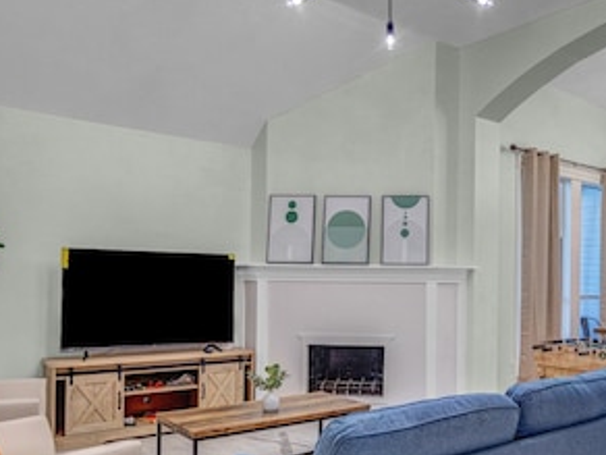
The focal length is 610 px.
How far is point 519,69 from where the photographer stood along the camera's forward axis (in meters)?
5.15

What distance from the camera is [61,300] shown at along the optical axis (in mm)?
5293

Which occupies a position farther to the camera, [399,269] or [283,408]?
[399,269]

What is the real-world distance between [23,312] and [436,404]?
4.13m

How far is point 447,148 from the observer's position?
5.80 m

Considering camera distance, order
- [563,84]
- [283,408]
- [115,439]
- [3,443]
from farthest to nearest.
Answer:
[563,84], [115,439], [283,408], [3,443]

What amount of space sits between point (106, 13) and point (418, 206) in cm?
288

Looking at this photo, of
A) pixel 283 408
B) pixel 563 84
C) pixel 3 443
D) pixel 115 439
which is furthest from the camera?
pixel 563 84

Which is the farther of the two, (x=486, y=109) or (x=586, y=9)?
(x=486, y=109)

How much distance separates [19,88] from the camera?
206 inches

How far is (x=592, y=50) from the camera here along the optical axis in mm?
4837

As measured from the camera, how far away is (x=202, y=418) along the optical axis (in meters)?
3.77

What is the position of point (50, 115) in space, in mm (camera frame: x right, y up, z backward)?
(-1933, 859, -5471)

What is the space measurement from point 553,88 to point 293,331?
157 inches

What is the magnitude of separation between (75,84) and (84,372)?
2229 mm

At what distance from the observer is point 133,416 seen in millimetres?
5263

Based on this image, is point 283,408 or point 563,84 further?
point 563,84

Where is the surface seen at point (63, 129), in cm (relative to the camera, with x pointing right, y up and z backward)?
(-186, 75, -551)

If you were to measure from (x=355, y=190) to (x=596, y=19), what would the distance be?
8.40 feet

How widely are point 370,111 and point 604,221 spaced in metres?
3.44

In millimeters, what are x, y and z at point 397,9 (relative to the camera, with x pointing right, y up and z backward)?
(814, 1781, -5166)

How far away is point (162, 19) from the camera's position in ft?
16.4

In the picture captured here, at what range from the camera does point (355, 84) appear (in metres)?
6.01
